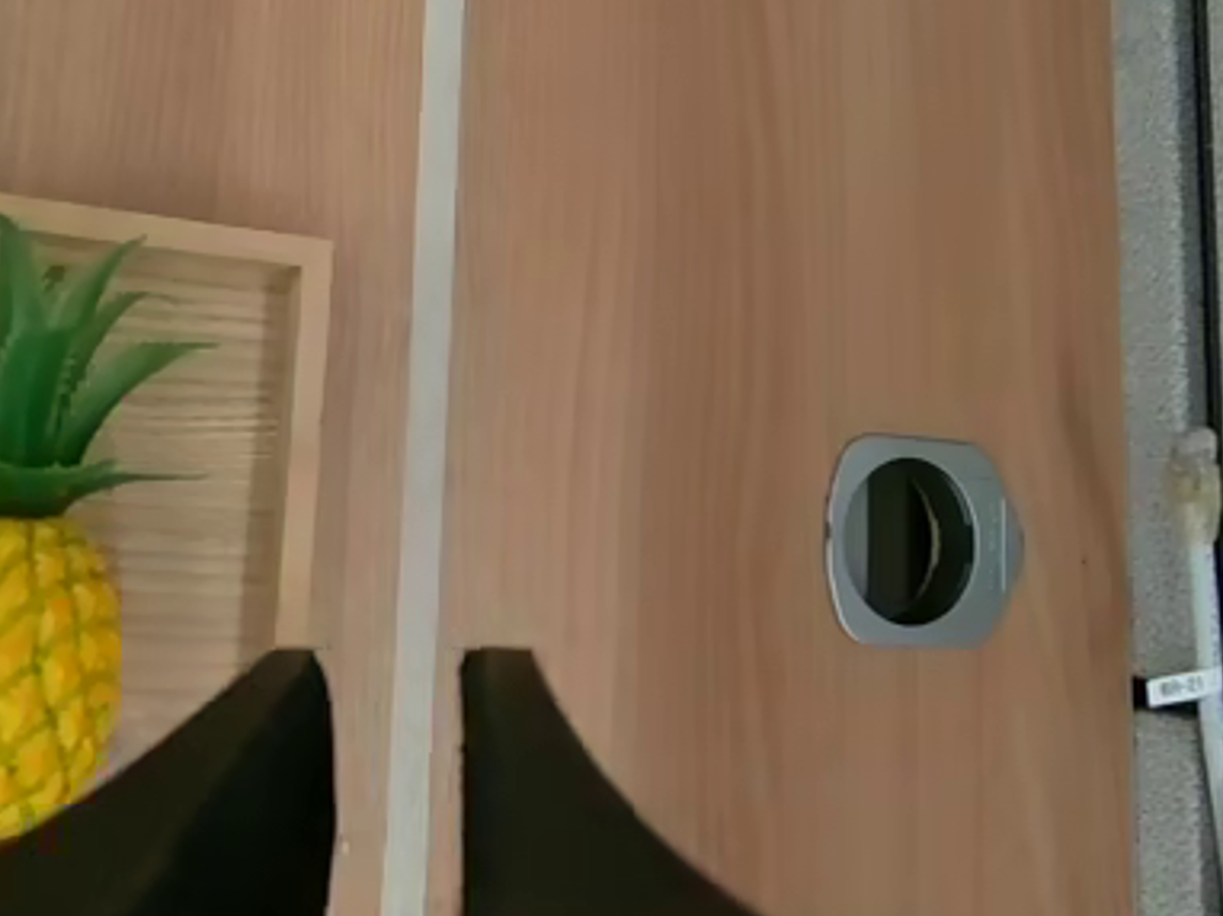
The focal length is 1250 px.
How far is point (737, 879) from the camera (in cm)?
37.4
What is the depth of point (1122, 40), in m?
0.473
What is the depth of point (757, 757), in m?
0.382
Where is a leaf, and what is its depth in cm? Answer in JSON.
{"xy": [142, 360], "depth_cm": 26.5}
